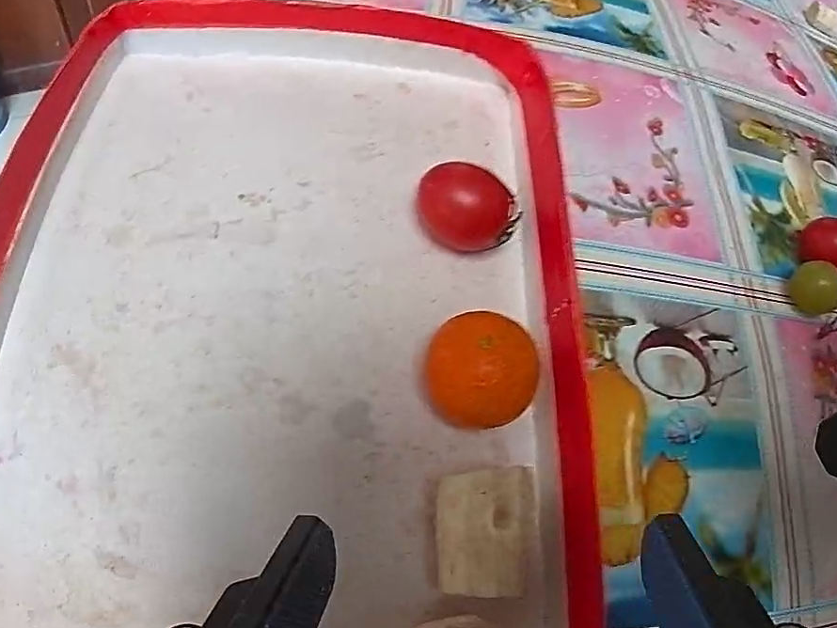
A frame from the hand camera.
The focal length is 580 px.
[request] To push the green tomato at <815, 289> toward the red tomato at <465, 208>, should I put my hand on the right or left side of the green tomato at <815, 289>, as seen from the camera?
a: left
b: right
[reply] b
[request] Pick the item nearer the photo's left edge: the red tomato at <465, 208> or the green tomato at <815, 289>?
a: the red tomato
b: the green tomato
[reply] a
